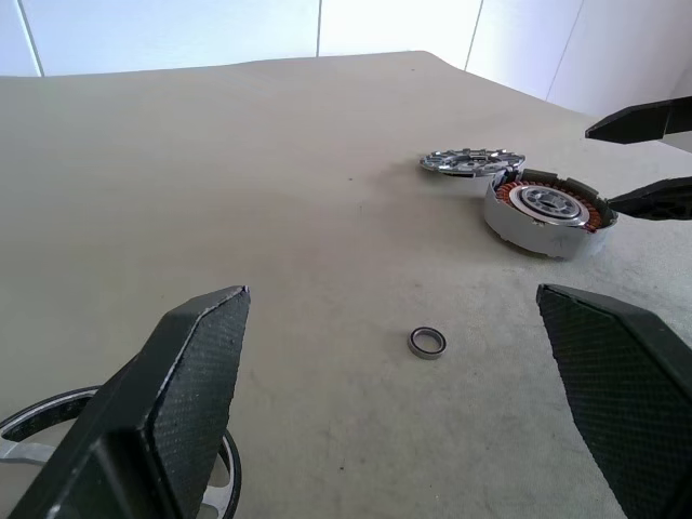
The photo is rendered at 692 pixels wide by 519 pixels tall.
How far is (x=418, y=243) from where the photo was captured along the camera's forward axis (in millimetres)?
298

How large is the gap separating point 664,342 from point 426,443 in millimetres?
130

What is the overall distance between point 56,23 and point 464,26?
2.334 ft

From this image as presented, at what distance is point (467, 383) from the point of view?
0.677ft

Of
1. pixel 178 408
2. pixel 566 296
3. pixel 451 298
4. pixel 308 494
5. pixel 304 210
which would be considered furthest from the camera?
pixel 304 210

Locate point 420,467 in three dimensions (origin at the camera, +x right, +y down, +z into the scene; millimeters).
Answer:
(30, 82, 171)

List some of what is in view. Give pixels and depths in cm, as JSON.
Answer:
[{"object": "rotor", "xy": [22, 425], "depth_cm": 15.1}]

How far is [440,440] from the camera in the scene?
0.18 meters

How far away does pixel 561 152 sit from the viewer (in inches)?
18.41

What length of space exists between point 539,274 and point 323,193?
170mm

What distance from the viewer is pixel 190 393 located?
70 millimetres

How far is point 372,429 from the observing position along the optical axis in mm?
183

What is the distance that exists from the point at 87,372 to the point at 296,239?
0.470ft

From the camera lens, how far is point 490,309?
0.25m

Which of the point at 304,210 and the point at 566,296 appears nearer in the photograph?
the point at 566,296

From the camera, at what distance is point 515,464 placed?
17.6 centimetres

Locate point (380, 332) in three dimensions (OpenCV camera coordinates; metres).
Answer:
(0.018, 0.037, 0.227)

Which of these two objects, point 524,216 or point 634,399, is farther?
point 524,216
